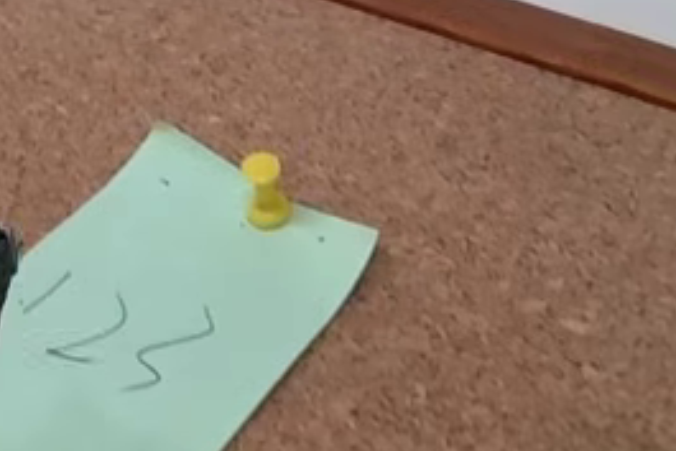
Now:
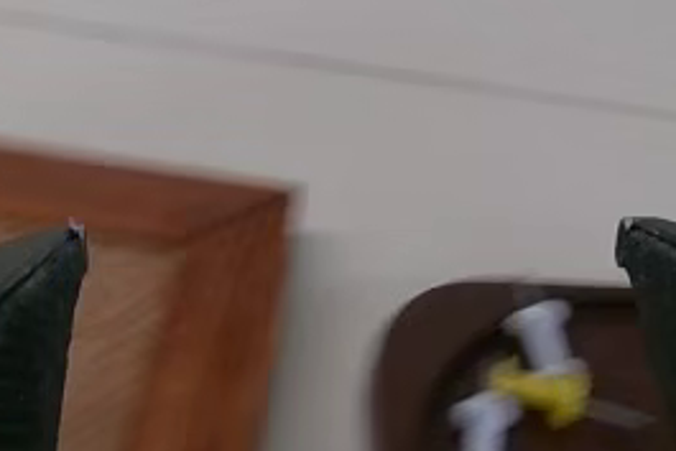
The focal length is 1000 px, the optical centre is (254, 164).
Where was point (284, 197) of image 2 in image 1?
out of view
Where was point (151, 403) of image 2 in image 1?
out of view
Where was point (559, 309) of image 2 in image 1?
out of view
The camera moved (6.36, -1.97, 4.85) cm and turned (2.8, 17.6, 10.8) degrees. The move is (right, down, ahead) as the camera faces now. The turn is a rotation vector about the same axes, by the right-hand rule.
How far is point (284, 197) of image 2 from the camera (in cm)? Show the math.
Match in image 1: out of view, so can't triangulate
Depth by eye ≈ 17.6 cm
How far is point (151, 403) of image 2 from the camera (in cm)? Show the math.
Match in image 1: out of view, so can't triangulate
Depth by eye ≈ 14.4 cm
